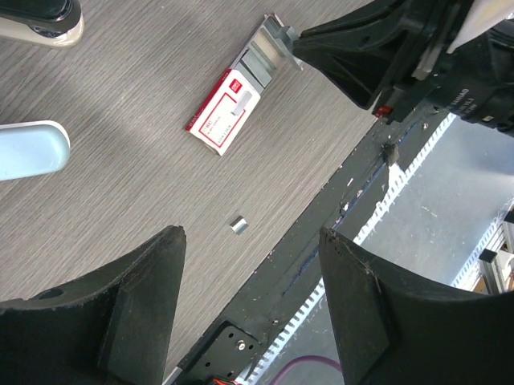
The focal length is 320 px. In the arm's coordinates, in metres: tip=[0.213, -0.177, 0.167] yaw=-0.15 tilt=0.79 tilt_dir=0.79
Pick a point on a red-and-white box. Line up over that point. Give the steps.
Red-and-white box: at (223, 112)
Spot straight below the gripper: (161, 174)
Offset right in the image ≈ 0.056 m
Offset up in the image ≈ 0.053 m
Image right, in the arm's axes = (cos(yaw), sin(yaw)) = (cos(-0.15), sin(-0.15)) = (0.989, -0.149)
Image up, in the arm's axes = (-sin(yaw), cos(yaw)) = (0.149, 0.989)
Move = offset right · image right + offset up · image up = 0.056 · (0.989, -0.149) + 0.053 · (0.149, 0.989) = (0.063, 0.044) m
Target = tip + move = (0.213, -0.177) + (0.063, 0.044) = (0.276, -0.133) m
Distance to move = √(0.063² + 0.044²) = 0.077 m
Lined up before the move (within 0.02 m)? 0.077 ≥ 0.02, so no
